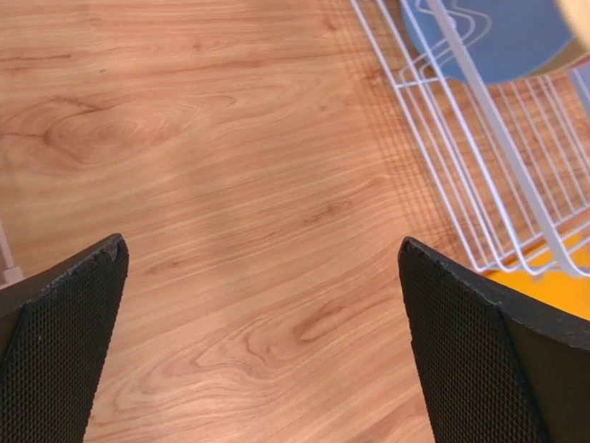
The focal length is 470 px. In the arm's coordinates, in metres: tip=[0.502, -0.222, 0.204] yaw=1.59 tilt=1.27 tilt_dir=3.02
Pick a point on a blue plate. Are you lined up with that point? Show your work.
Blue plate: at (488, 0)
Spot straight below the gripper: (139, 308)
Error right in the picture ≈ 0.280 m
Error up in the picture ≈ 0.294 m
Picture right, in the arm's axes = (cos(yaw), sin(yaw)) = (cos(1.59), sin(1.59)) = (-0.019, 1.000)
Picture up, in the arm's axes = (-sin(yaw), cos(yaw)) = (-1.000, -0.019)
Move = error right × picture right + error up × picture up = 0.280 × (-0.019, 1.000) + 0.294 × (-1.000, -0.019) = (-0.299, 0.274) m
Goal = tip + move = (0.502, -0.222) + (-0.299, 0.274) = (0.203, 0.052) m
Length of the move = √((-0.299)² + 0.274²) = 0.406 m
Lined up (within 0.02 m)? 0.406 ≥ 0.02, so no
